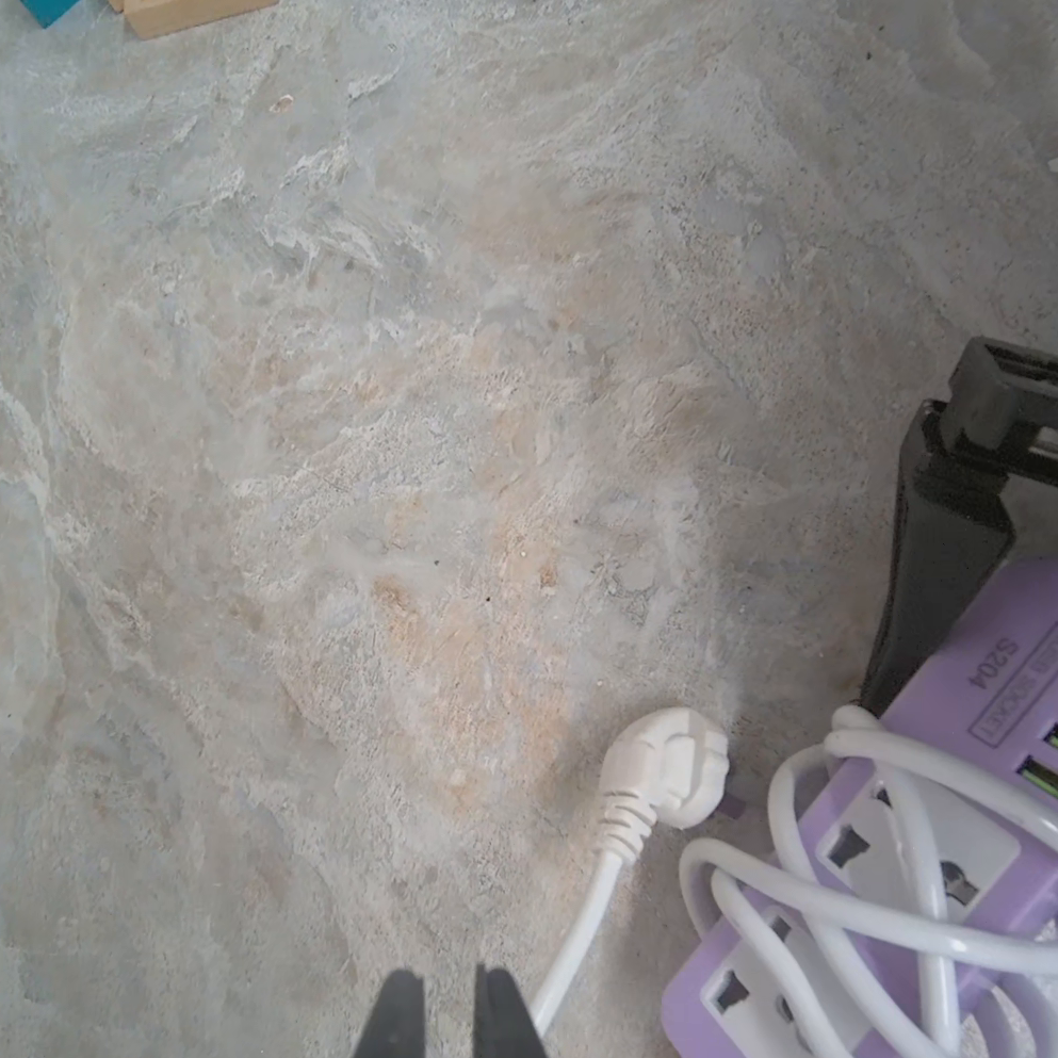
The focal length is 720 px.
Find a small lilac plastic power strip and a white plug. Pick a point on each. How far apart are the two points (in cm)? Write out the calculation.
Small lilac plastic power strip: pixel (1052, 634), depth ≈ 16.3 cm
White plug: pixel (668, 758), depth ≈ 22.7 cm
Difference in the image plane ≈ 8.0 cm
Depth difference = 22.7 - 16.3 = 6.4 cm
Distance = √(difference in the image plane² + depth difference²) = √(8.0² + 6.4²) = 10.2 cm
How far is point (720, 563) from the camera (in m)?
0.250
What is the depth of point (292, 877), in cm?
27.0
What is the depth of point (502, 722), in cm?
26.0
